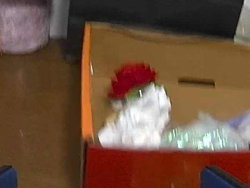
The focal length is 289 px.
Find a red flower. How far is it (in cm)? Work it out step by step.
Pixel: (131, 79)
Edges: (110, 88), (150, 67)
Apparent size = √((150 - 110)² + (88 - 67)²) = 45 px
True size ≈ 5.0 cm
Distance = focal length × true size / apparent size = 289 × 5.0 / 45 = 32.1 cm
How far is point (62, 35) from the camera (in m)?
0.511
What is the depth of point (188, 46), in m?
0.372
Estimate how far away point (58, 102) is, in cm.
32.9
